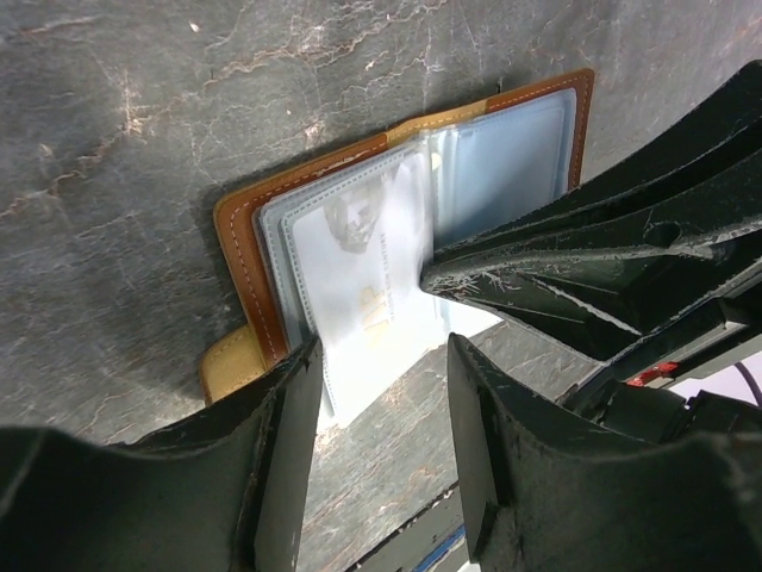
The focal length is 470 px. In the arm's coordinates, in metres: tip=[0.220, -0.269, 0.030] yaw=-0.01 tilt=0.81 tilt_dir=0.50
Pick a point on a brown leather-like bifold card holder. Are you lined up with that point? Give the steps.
Brown leather-like bifold card holder: pixel (244, 354)
Spot straight below the gripper: (350, 328)
Gap right in the picture ~ -0.036 m
Gap up in the picture ~ 0.004 m
Picture right, in the arm's axes = (cos(yaw), sin(yaw)) = (cos(-0.01), sin(-0.01)) = (1.000, -0.010)
Picture up, in the arm's axes = (-sin(yaw), cos(yaw)) = (0.010, 1.000)
Move = gap right * picture right + gap up * picture up = -0.036 * (1.000, -0.010) + 0.004 * (0.010, 1.000) = (-0.036, 0.004) m
New position = tip + move = (0.220, -0.269) + (-0.036, 0.004) = (0.184, -0.265) m
Distance to move = sqrt((-0.036)**2 + 0.004**2) = 0.036 m
Lined up (within 0.02 m)? 0.036 >= 0.02, so no
